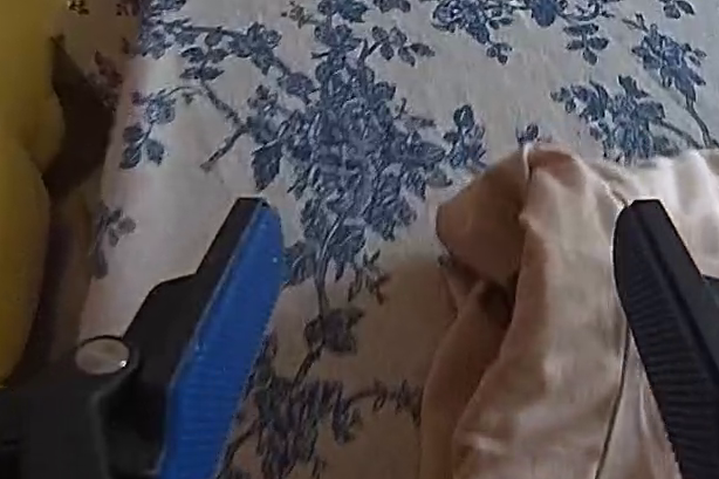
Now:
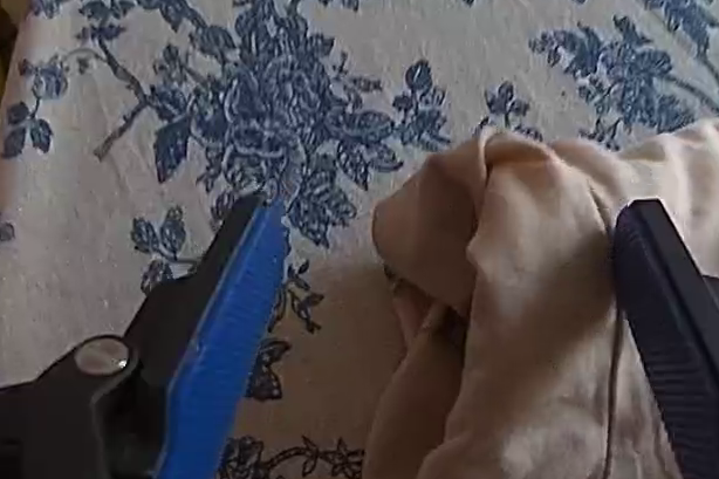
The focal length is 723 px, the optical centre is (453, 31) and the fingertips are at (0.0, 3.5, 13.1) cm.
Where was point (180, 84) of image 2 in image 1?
[272, 117]
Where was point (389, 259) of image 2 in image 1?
[447, 244]
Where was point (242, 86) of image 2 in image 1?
[323, 120]
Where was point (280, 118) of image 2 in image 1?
[354, 145]
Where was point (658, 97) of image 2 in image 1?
[653, 138]
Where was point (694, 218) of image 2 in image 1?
[675, 217]
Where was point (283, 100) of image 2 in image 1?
[357, 131]
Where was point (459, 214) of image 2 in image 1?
[505, 208]
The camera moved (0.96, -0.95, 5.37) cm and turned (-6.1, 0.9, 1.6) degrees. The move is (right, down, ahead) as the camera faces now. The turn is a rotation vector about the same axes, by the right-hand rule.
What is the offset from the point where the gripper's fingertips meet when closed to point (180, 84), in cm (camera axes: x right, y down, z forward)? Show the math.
In image 1: (272, 117)
Lens distortion: too large to triangulate
Depth ≈ 18.8 cm
Right of the camera ≈ -7.5 cm
Down from the camera ≈ 1.5 cm
Offset = (right, down, depth) - fingertips = (-7.5, 1.5, 18.8) - (0.0, 3.5, 13.1) = (-7.5, -2.0, 5.7) cm
Is that point where the fingertips would close? no
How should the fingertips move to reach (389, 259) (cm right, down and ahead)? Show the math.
In image 1: (447, 244)
Lens distortion: small
Corrected for the turn = (447, 244) rotated by (6.1, -0.9, -1.6) degrees = (441, 163)
Parallax in y = 163 - 259 = -96 px
Pixels from centre = 163 - 31 = 132 px
Depth = (focal length * move down - pixels from centre * move ahead) / parallax = (723 * (-0.95) - 132 * 5.37) / (-96) = (-686.85 - 708.84) / (-96) = -1395.69 / (-96) = 14.5 cm
Right of the camera ≈ -1.3 cm
Down from the camera ≈ 4.8 cm
Offset = (right, down, depth) - fingertips = (-1.3, 4.8, 14.5) - (0.0, 3.5, 13.1) = (-1.3, 1.3, 1.4) cm
Is that point where the fingertips would close? maybe
